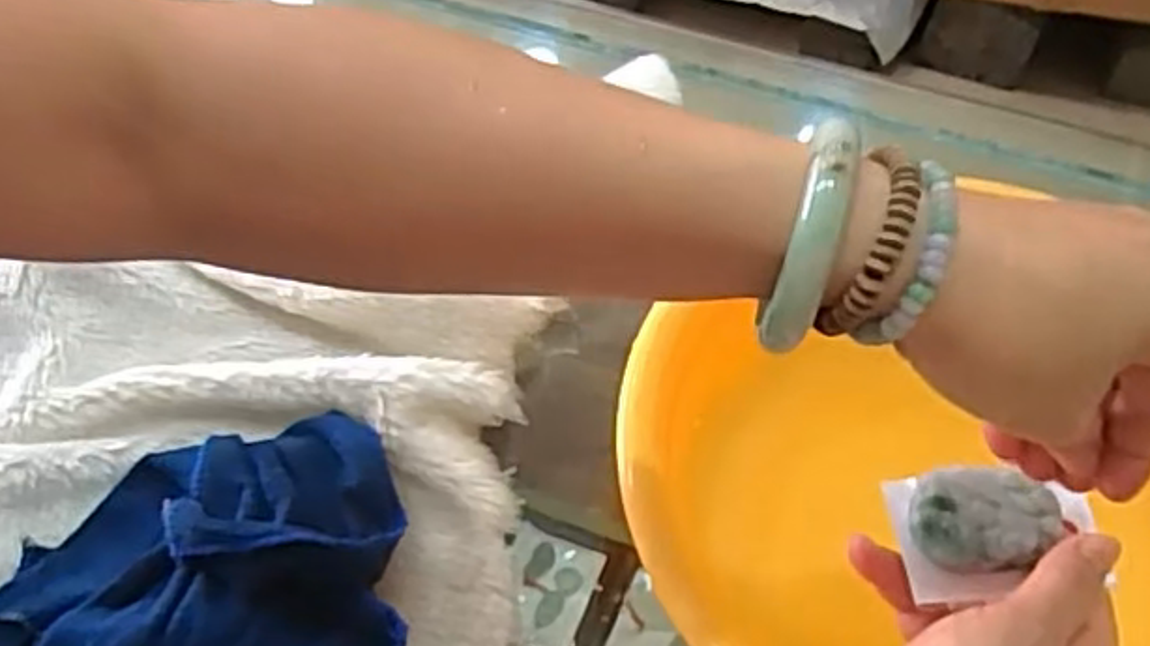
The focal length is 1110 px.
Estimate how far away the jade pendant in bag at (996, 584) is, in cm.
39.7
